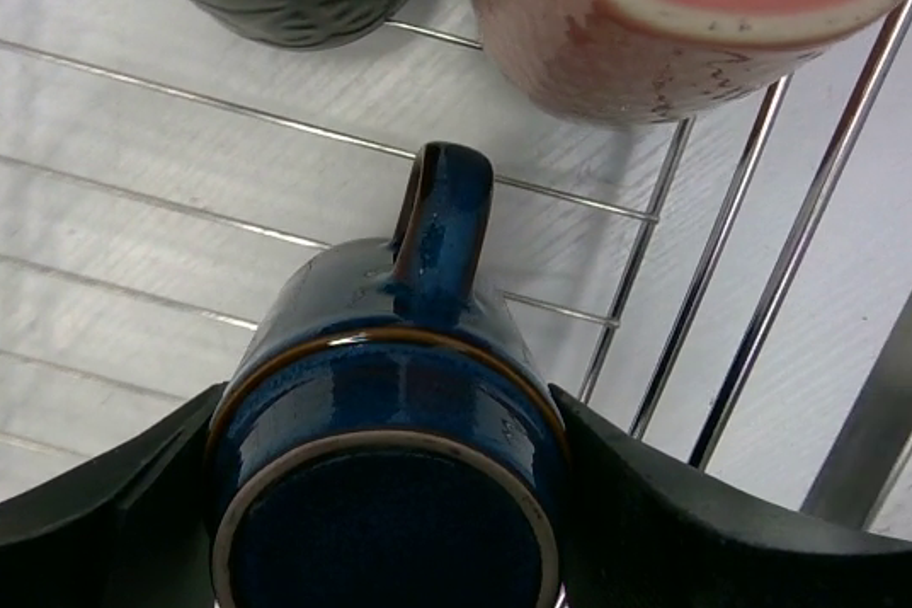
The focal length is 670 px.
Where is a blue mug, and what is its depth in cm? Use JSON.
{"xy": [388, 458], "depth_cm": 9.1}
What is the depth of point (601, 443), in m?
0.104
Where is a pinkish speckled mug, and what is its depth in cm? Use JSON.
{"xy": [635, 2], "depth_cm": 8.0}
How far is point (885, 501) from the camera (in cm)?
21.7
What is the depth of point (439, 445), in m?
0.090
